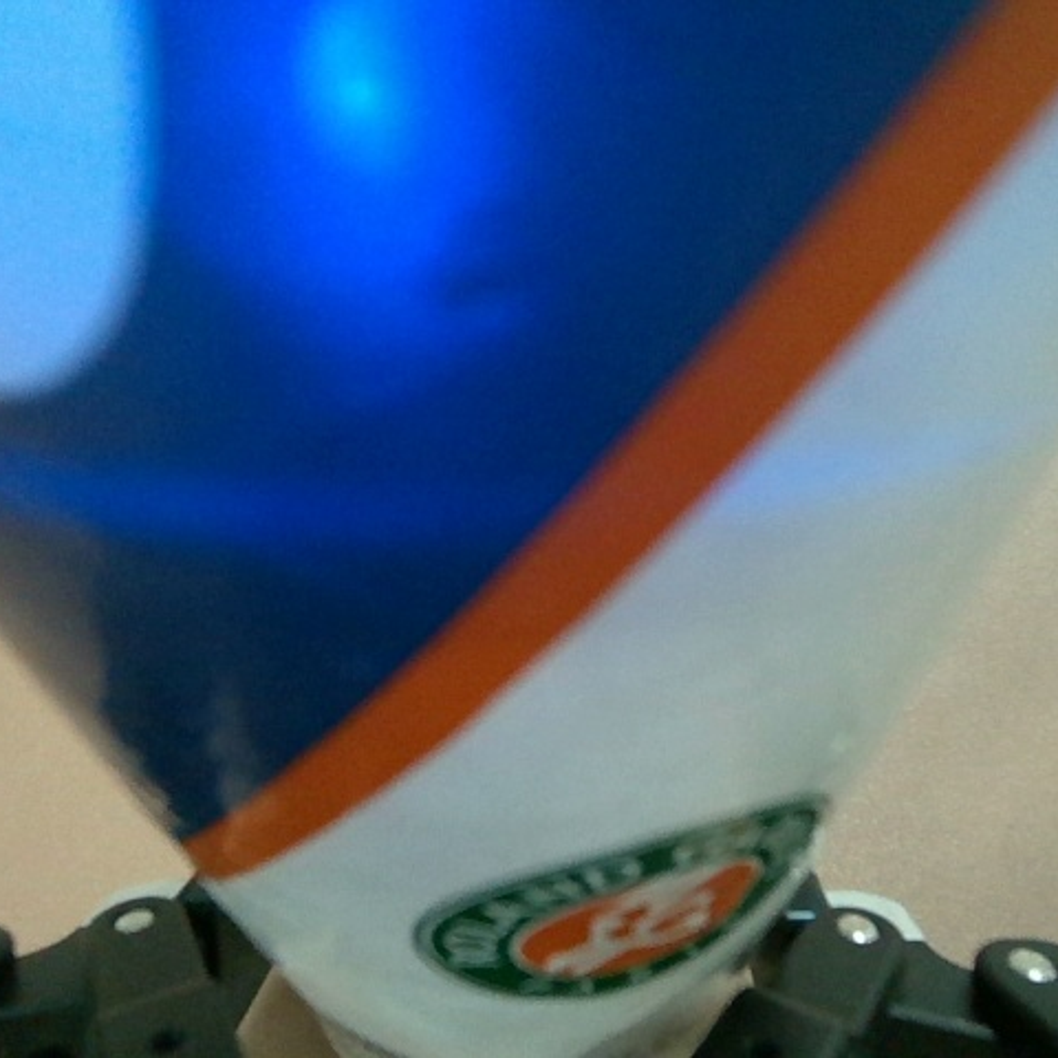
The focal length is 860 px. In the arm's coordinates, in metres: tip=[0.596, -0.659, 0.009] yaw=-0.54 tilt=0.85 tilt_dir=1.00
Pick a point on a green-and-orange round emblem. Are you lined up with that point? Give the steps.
Green-and-orange round emblem: at (624, 918)
Spot straight below the gripper: (521, 861)
Offset right in the picture: about 0.016 m
Offset up in the picture: about -0.027 m
Picture right, in the arm's axes = (cos(yaw), sin(yaw)) = (cos(-0.54), sin(-0.54)) = (0.858, -0.514)
Picture up, in the arm's axes = (-sin(yaw), cos(yaw)) = (0.514, 0.858)
Move = offset right * picture right + offset up * picture up = 0.016 * (0.858, -0.514) + (-0.027) * (0.514, 0.858) = (0.000, -0.031) m
New position = tip + move = (0.596, -0.659) + (0.000, -0.031) = (0.596, -0.690) m
Length of the move = sqrt(0.000^2 + (-0.031)^2) = 0.031 m
Lined up (within 0.02 m)? 0.031 >= 0.02, so no
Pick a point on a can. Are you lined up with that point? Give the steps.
Can: at (594, 508)
Spot straight below the gripper: (521, 861)
Offset right in the picture: about 0.013 m
Offset up in the picture: about 0.024 m
Picture right, in the arm's axes = (cos(yaw), sin(yaw)) = (cos(-0.54), sin(-0.54)) = (0.858, -0.514)
Picture up, in the arm's axes = (-sin(yaw), cos(yaw)) = (0.514, 0.858)
Move = offset right * picture right + offset up * picture up = 0.013 * (0.858, -0.514) + 0.024 * (0.514, 0.858) = (0.023, 0.014) m
New position = tip + move = (0.596, -0.659) + (0.023, 0.014) = (0.619, -0.645) m
Length of the move = sqrt(0.023^2 + 0.014^2) = 0.027 m
Lined up (within 0.02 m)? 0.027 >= 0.02, so no
